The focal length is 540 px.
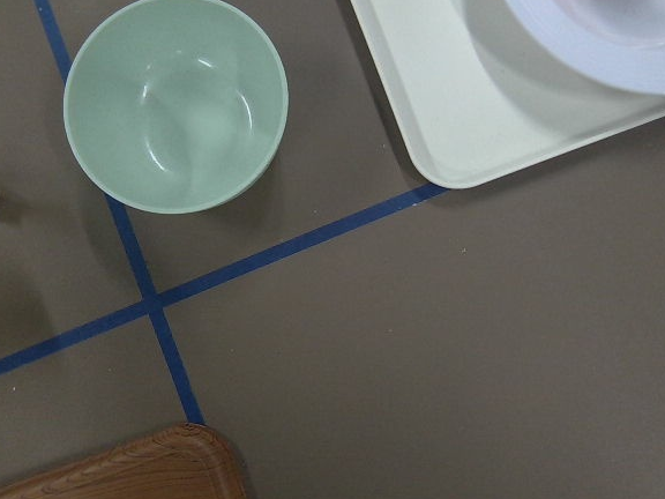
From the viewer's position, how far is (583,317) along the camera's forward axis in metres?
0.354

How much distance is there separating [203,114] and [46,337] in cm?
18.5

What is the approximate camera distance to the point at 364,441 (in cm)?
35.4

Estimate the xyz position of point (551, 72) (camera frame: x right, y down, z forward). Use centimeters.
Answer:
(15.0, -12.2, 36.6)

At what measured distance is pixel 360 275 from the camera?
362 millimetres

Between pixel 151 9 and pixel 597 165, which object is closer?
pixel 151 9

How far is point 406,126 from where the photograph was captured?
1.175ft

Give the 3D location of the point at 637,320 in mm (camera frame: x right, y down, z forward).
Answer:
(202, 47, 353)

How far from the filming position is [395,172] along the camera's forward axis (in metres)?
0.366

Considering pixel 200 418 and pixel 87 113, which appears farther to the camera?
pixel 200 418

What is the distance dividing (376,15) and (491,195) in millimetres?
148

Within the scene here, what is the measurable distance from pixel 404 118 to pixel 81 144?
20.4 centimetres

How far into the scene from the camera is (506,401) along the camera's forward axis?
0.352 meters

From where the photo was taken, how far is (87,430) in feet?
1.182

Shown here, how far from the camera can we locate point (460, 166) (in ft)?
1.186

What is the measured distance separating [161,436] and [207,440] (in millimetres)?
30

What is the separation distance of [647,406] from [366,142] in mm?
254

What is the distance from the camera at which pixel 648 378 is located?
13.75 inches

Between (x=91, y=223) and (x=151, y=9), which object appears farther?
(x=91, y=223)

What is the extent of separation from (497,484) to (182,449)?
20.4cm

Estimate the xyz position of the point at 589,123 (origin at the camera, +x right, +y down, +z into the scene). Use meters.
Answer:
(0.174, -0.086, 0.362)
